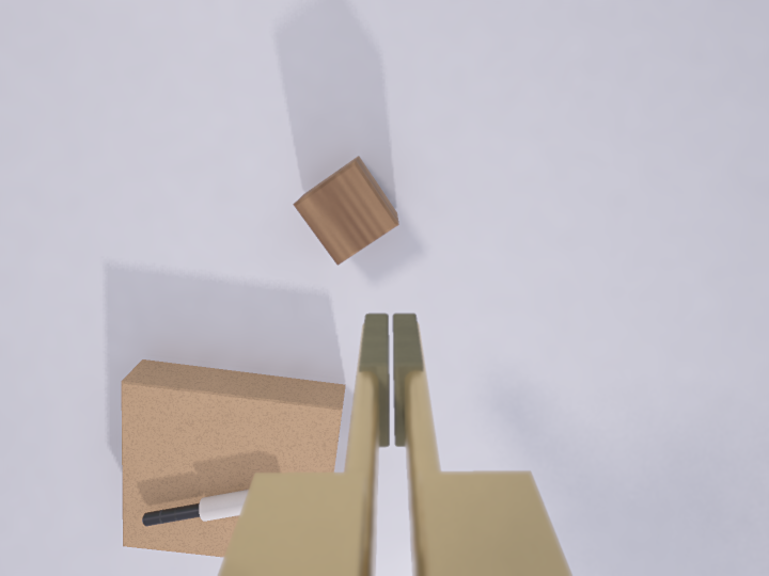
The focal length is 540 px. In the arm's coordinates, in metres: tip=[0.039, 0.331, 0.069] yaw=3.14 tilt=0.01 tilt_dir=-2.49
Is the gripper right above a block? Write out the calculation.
Block: at (347, 210)
Going straight down, the gripper lands at: (387, 251)
Gap right in the picture ≈ -0.016 m
Gap up in the picture ≈ 0.025 m
Picture right, in the arm's axes = (cos(yaw), sin(yaw)) = (cos(3.14), sin(3.14)) = (-1.000, 0.002)
Picture up, in the arm's axes = (-sin(yaw), cos(yaw)) = (-0.002, -1.000)
Move = gap right × picture right + gap up × picture up = -0.016 × (-1.000, 0.002) + 0.025 × (-0.002, -1.000) = (0.016, -0.025) m
Goal = tip + move = (0.039, 0.331) + (0.016, -0.025) = (0.055, 0.306) m
Distance to move = √(0.016² + (-0.025)²) = 0.030 m
Lined up (within 0.02 m)? 0.030 ≥ 0.02, so no
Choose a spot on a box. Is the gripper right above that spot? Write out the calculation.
Box: at (215, 444)
Going straight down, the gripper lands at: (387, 251)
Gap right in the picture ≈ -0.083 m
Gap up in the picture ≈ -0.086 m
Picture right, in the arm's axes = (cos(yaw), sin(yaw)) = (cos(3.14), sin(3.14)) = (-1.000, 0.002)
Picture up, in the arm's axes = (-sin(yaw), cos(yaw)) = (-0.002, -1.000)
Move = gap right × picture right + gap up × picture up = -0.083 × (-1.000, 0.002) + (-0.086) × (-0.002, -1.000) = (0.083, 0.086) m
Goal = tip + move = (0.039, 0.331) + (0.083, 0.086) = (0.122, 0.417) m
Distance to move = √(0.083² + 0.086²) = 0.120 m
Lined up (within 0.02 m)? 0.120 ≥ 0.02, so no
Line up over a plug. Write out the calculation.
Plug: at (201, 509)
Going straight down, the gripper lands at: (387, 251)
Gap right in the picture ≈ -0.090 m
Gap up in the picture ≈ -0.115 m
Picture right, in the arm's axes = (cos(yaw), sin(yaw)) = (cos(3.14), sin(3.14)) = (-1.000, 0.002)
Picture up, in the arm's axes = (-sin(yaw), cos(yaw)) = (-0.002, -1.000)
Move = gap right × picture right + gap up × picture up = -0.090 × (-1.000, 0.002) + (-0.115) × (-0.002, -1.000) = (0.090, 0.115) m
Goal = tip + move = (0.039, 0.331) + (0.090, 0.115) = (0.129, 0.446) m
Distance to move = √(0.090² + 0.115²) = 0.146 m
Lined up to begin with (within 0.02 m)? 0.146 ≥ 0.02, so no
